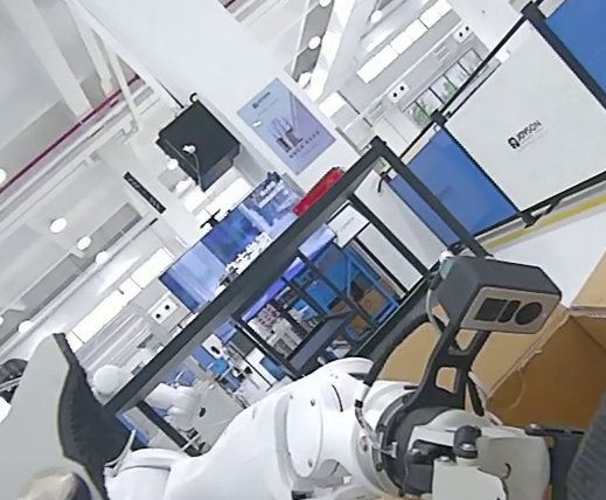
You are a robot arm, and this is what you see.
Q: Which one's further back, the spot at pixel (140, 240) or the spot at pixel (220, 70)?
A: the spot at pixel (140, 240)
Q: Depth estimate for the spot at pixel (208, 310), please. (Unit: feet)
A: about 3.4 ft
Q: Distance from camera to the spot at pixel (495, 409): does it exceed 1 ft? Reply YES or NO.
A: YES
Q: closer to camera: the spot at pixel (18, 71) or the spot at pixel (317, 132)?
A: the spot at pixel (317, 132)
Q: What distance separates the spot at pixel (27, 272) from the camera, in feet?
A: about 19.6 ft
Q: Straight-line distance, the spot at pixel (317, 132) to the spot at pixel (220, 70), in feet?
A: about 2.7 ft
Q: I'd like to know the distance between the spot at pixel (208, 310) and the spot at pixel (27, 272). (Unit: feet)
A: about 18.3 ft
